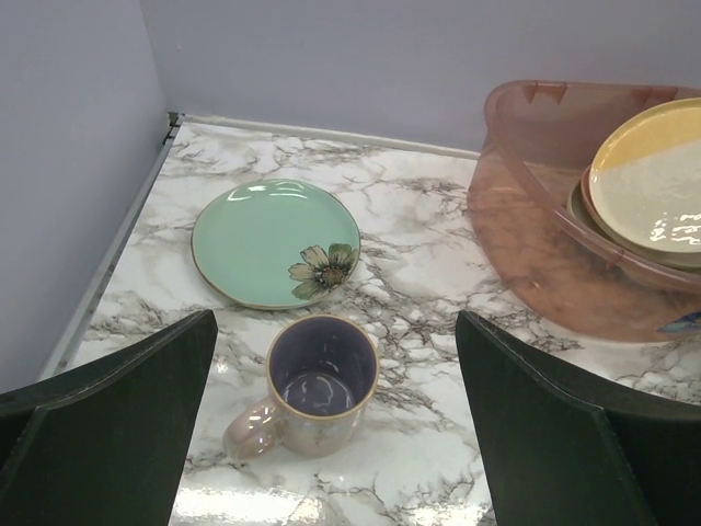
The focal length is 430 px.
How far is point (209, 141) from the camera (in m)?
0.635
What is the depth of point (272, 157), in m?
0.633
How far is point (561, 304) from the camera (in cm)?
48.9
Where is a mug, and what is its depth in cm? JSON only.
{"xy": [322, 364], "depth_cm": 39.0}
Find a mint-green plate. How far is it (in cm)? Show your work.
Position in the image: (276, 243)
Edge pixels: (192, 244), (359, 244)
Size in the image = 359 - 192 = 167 px
Actual size ≈ 19.7 cm
Depth = focal length × actual size / size in the image = 430 × 19.7 / 167 = 50.7 cm
